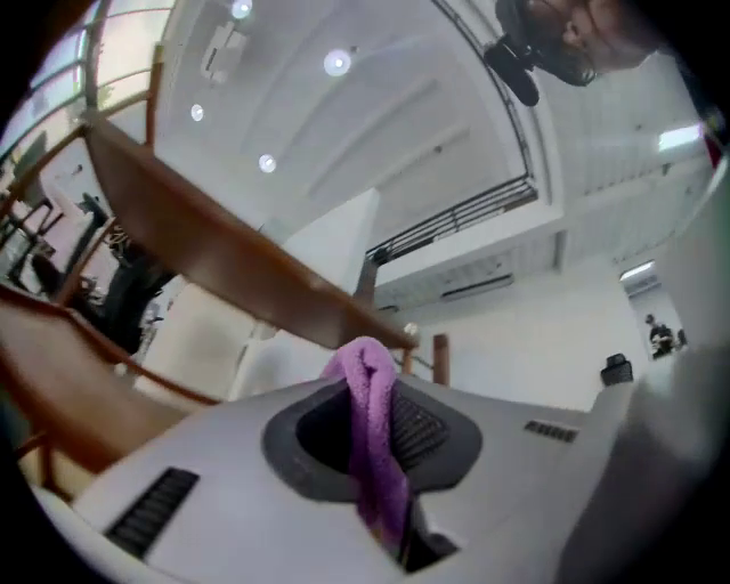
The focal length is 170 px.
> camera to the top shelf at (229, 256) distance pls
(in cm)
13.8 cm.
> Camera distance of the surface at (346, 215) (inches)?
53.7 in.
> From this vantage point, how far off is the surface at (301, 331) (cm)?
32.1 cm.
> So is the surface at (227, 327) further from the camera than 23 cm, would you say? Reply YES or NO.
YES.
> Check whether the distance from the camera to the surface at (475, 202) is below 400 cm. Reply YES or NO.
YES.
